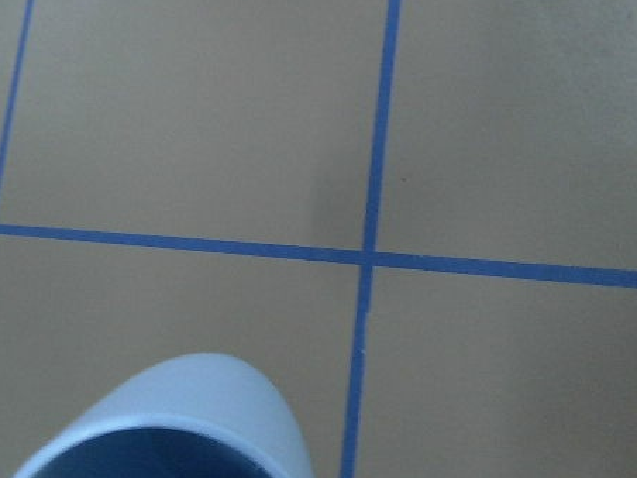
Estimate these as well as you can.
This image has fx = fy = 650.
[request] Taking depth into account, what's the distance between the point at (260, 105) and the point at (465, 244)?
Options: 41.2 cm | 29.1 cm | 58.2 cm | 20.6 cm
[reply] 20.6 cm
[request] Estimate the camera's range to the point at (193, 92).
Options: 8.8 cm | 16.3 cm | 56.6 cm | 30.4 cm
[reply] 56.6 cm
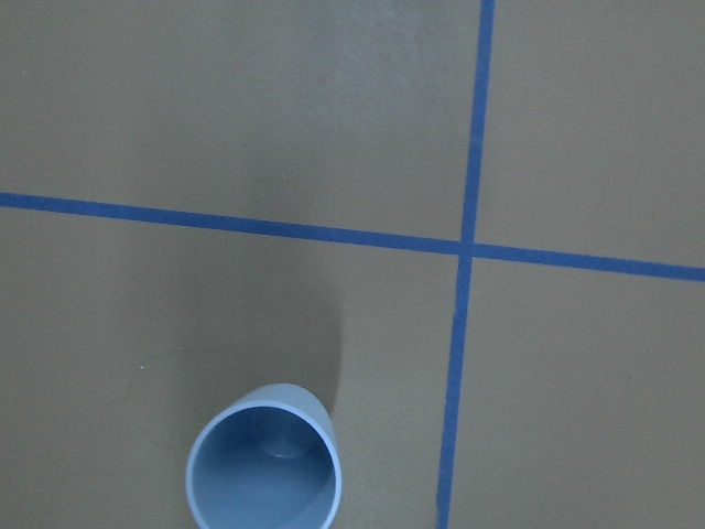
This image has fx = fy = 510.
[request] Taking depth into account, what's the distance between the point at (20, 373) and the point at (46, 222)?
Options: 30.5 cm | 10.9 cm | 18.3 cm
[reply] 10.9 cm
[request] Estimate the camera's range to the point at (20, 373).
Options: 11.1 cm | 65.0 cm | 20.0 cm | 36.0 cm
[reply] 36.0 cm
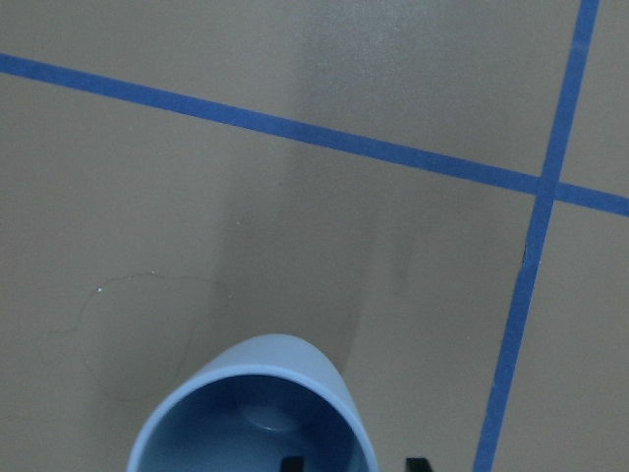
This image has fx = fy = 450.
[request] Taking depth into account, what's the distance between the point at (355, 160) and the point at (429, 240)?
Options: 9.0 cm | 5.9 cm
[reply] 5.9 cm
[request] Estimate the camera's range to the point at (610, 291).
Options: 24.7 cm | 6.4 cm | 15.7 cm | 10.0 cm
[reply] 24.7 cm
